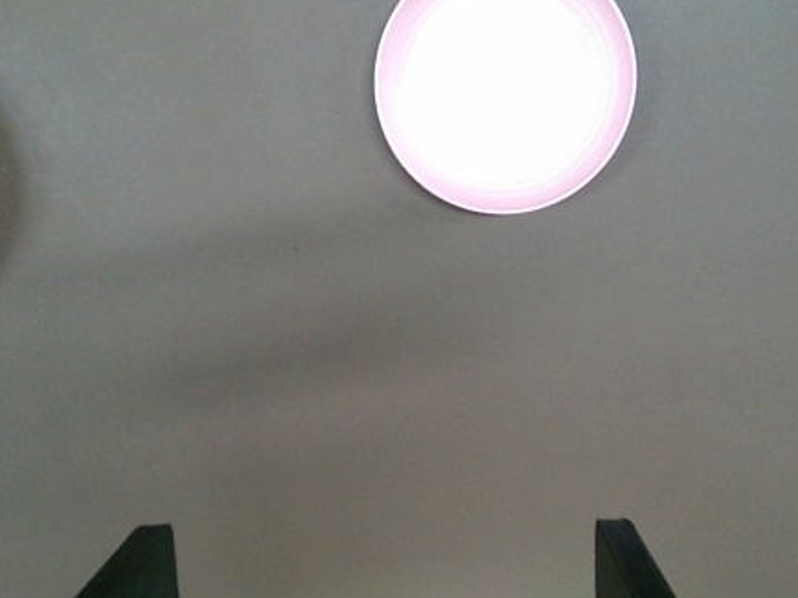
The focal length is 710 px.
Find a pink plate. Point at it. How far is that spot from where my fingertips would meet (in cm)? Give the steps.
Where the fingertips would meet: at (385, 532), depth ≈ 16.4 cm
Pink plate: at (508, 59), depth ≈ 54.6 cm
Forward = object depth − fingertip depth = 54.6 − 16.4 = 38.2 cm
Right of the fingertips ≈ 6.9 cm
Down from the fingertips ≈ -22.4 cm
Distance = √(forward² + right² + down²) = √(38.2² + 6.9² + (-22.4)²) = 44.8 cm
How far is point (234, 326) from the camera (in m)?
0.614
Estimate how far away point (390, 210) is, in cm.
58.4
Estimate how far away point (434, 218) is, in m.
0.585
